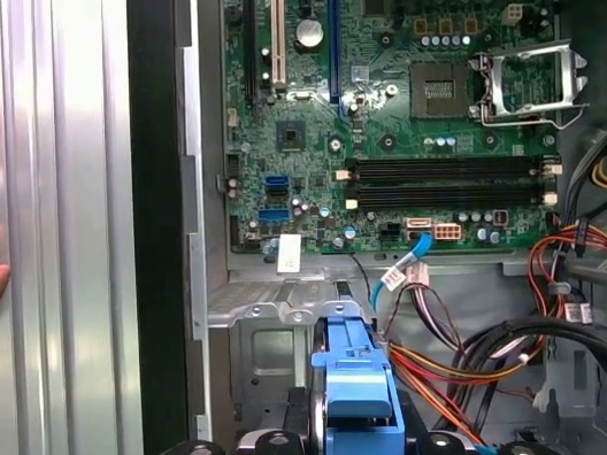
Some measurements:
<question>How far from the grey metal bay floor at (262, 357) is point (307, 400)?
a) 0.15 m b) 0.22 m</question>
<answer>b</answer>
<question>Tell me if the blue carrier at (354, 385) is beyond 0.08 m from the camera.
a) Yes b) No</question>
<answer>a</answer>
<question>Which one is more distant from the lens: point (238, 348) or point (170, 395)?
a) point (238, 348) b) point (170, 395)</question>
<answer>a</answer>
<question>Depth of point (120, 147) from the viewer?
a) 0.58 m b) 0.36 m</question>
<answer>b</answer>
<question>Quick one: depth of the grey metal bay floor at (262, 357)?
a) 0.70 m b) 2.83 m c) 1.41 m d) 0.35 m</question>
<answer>d</answer>
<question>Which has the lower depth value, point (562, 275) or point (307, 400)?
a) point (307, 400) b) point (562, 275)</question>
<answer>a</answer>
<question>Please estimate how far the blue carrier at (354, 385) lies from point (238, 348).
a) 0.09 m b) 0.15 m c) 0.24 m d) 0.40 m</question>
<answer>c</answer>
